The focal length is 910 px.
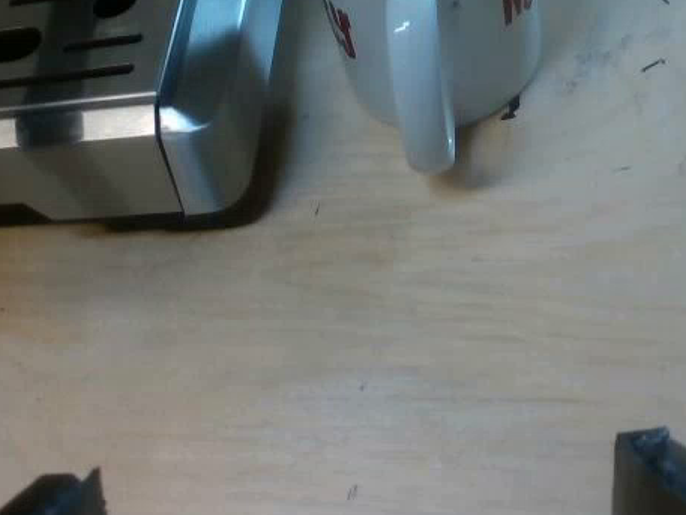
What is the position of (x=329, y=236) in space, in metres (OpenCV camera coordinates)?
(-0.005, -0.008, 0.352)

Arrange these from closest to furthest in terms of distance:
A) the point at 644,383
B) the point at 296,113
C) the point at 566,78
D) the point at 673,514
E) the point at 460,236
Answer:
the point at 673,514, the point at 644,383, the point at 460,236, the point at 566,78, the point at 296,113

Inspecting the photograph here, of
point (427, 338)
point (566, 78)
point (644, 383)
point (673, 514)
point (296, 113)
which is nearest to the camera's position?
point (673, 514)

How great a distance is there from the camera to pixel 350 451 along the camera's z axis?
0.300 meters

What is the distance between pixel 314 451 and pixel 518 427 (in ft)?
0.221

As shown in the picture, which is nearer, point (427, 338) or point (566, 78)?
point (427, 338)

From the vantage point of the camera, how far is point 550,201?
1.109 feet

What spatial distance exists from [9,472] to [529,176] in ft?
0.716

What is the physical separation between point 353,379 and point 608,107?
5.73 inches

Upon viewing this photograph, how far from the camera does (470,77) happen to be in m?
0.349

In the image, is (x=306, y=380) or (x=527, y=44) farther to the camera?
(x=527, y=44)

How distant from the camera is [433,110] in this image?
0.992 feet

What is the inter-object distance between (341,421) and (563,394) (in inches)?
2.89

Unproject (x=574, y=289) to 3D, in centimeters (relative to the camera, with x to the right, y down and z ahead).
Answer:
(7.9, 1.1, 31.5)

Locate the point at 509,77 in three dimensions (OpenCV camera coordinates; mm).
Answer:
(64, -69, 360)

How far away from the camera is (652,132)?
345 mm

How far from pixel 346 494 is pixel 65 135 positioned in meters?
0.165

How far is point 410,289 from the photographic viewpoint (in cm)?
33.0

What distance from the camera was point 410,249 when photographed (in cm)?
34.0

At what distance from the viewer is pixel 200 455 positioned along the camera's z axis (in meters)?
0.312

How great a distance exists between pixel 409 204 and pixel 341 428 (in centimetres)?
9.5

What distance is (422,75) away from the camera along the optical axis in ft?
0.961

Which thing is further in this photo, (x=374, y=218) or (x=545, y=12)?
(x=545, y=12)
